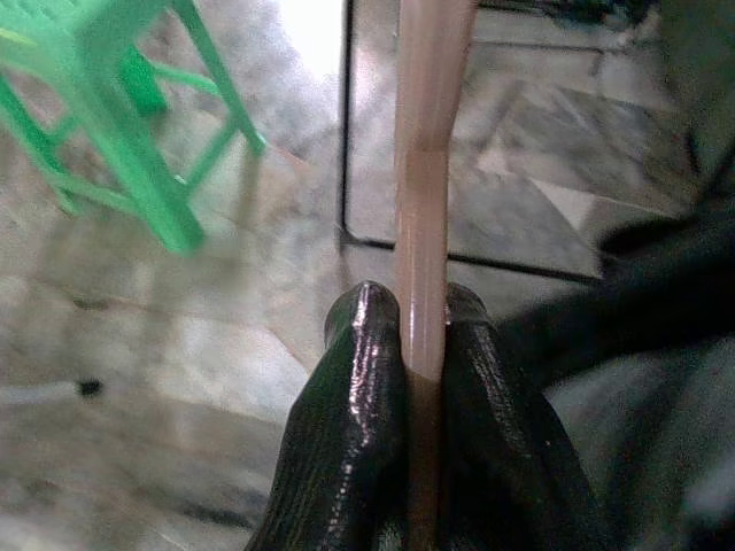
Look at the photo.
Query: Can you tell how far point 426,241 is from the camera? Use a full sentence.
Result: In camera coordinates, point 426,241 has a depth of 7.6 cm.
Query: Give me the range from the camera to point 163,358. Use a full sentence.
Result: The depth of point 163,358 is 79.7 cm.
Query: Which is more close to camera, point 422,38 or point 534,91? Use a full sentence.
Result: The nearer to the camera, of point 422,38 and point 534,91, is point 422,38.
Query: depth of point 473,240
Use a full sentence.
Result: The estimated depth of point 473,240 from the camera is 88.0 cm.
